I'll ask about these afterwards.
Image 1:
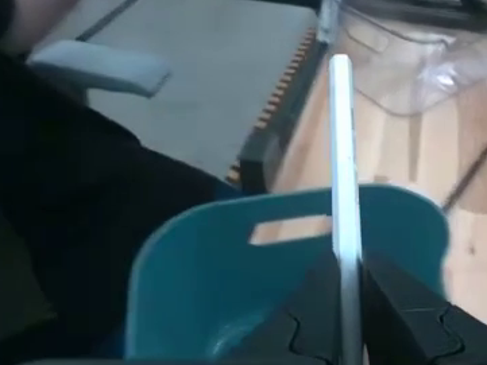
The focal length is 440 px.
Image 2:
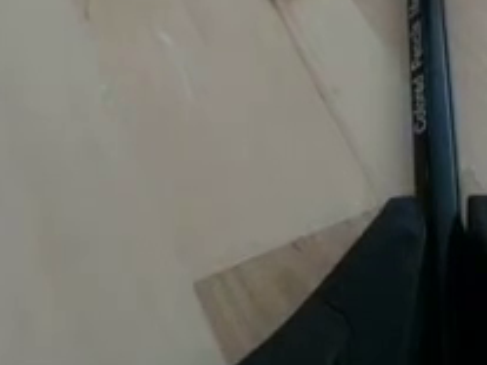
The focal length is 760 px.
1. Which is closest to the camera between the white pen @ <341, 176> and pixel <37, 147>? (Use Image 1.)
the white pen @ <341, 176>
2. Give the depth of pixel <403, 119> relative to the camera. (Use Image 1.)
521 mm
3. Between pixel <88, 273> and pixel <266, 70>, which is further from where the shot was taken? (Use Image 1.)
pixel <266, 70>
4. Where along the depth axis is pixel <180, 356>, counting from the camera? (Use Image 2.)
85 mm
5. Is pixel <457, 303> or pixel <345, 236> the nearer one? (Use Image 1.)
pixel <345, 236>
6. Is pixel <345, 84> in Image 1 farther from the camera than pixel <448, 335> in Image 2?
yes
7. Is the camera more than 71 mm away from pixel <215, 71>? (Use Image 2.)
yes
